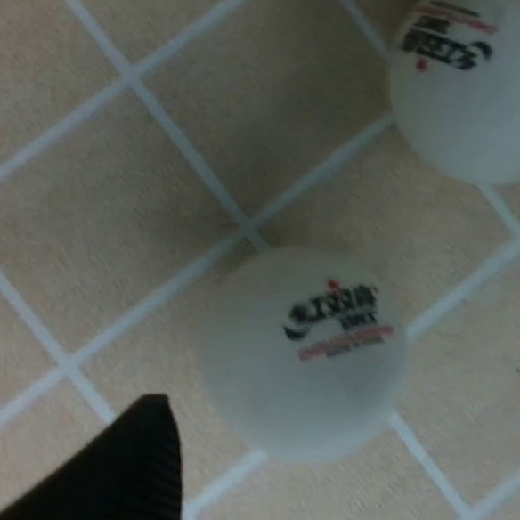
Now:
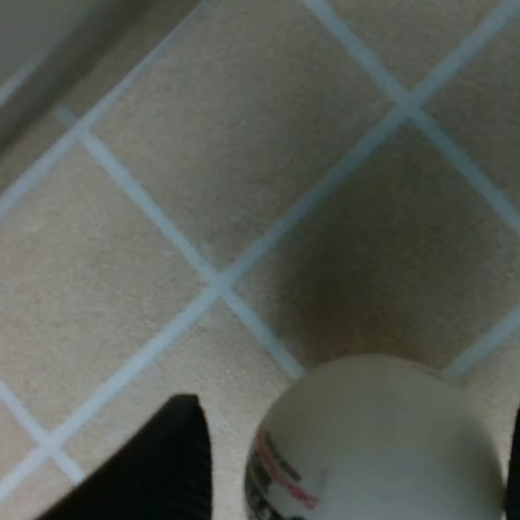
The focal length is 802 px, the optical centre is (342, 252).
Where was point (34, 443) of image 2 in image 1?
[120, 75]
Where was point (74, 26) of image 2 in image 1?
out of view
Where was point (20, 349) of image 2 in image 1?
out of view
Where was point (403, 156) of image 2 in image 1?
out of view
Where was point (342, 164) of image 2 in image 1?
out of view
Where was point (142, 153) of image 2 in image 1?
out of view
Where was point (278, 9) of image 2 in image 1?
out of view
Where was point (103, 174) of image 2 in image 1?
out of view
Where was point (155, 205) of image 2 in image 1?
out of view
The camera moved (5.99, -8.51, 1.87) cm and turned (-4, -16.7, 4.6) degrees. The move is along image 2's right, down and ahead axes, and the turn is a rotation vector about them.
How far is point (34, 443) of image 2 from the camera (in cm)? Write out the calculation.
In image 1: (120, 75)
Lens distortion: small
With the camera's turn undone = (120, 75) rotated by (4, 16.7, -4.6) degrees = (342, 32)
Shift in y = 32 - 443 = -411 px
Pixels from centre = 32 - 252 = -220 px
Depth = (focal length * move down - pixels from centre * move ahead) / shift = (802 * (-8.51) - (-220) * 1.87) / (-411) = (-6825.02 - (-411.4)) / (-411) = -6413.62 / (-411) = 15.6 cm
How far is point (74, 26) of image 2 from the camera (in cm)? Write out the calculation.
In image 1: out of view, so can't triangulate
Depth by eye ≈ 14.4 cm
